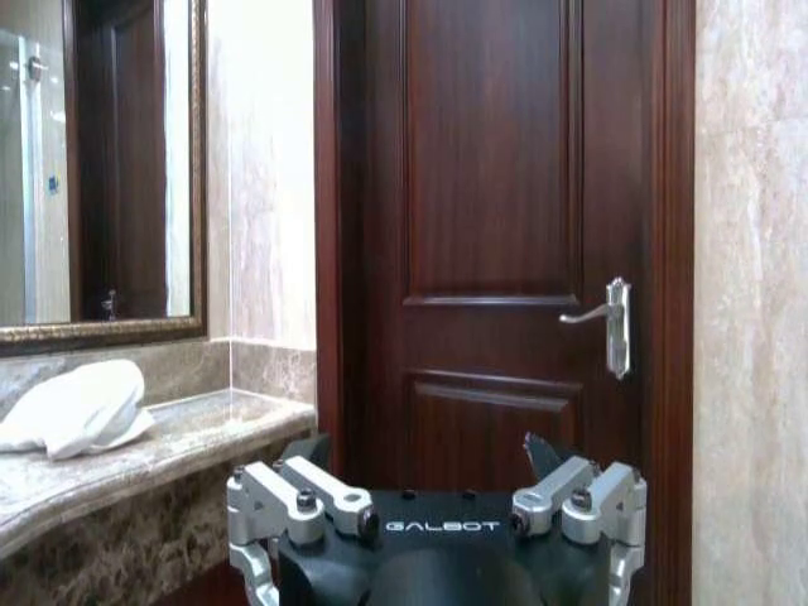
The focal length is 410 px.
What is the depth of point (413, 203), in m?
1.02
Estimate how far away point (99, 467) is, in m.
0.69
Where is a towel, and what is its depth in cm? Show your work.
Position in the image: (81, 408)
Edges: (61, 375), (82, 453)
Size in the image = sqrt((82 - 61)**2 + (453 - 375)**2) = 81 px
Actual size ~ 15.6 cm
Depth = focal length * actual size / size in the image = 410 * 15.6 / 81 = 79.0 cm
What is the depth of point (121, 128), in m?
1.71
